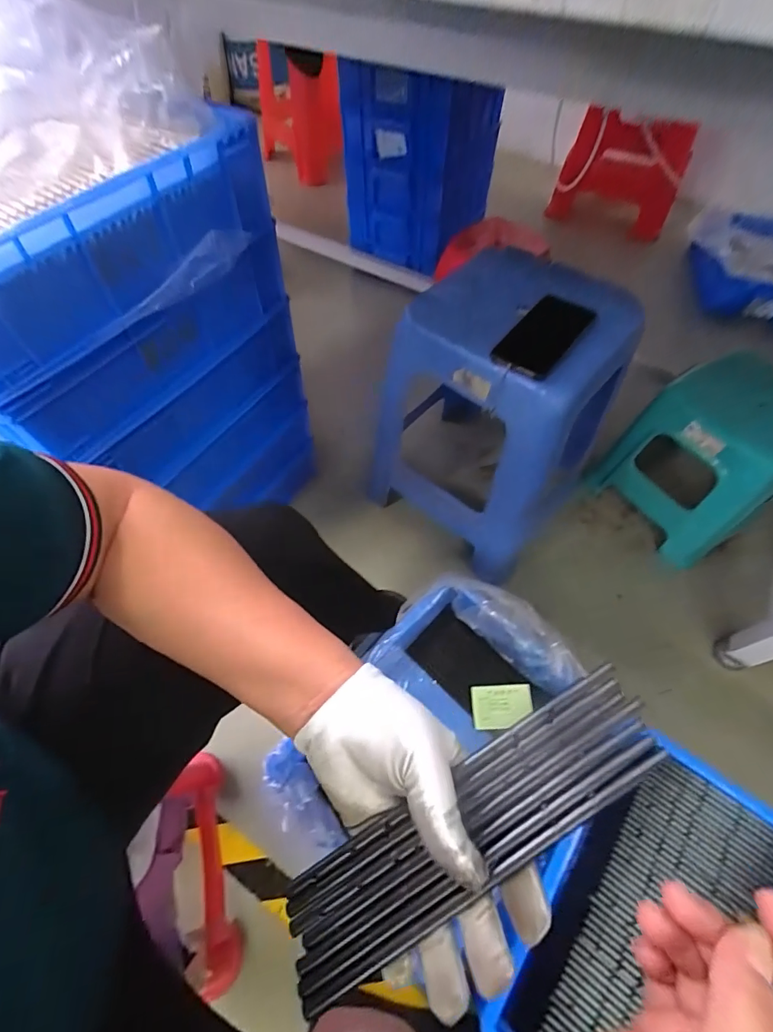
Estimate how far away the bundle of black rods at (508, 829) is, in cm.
23.5
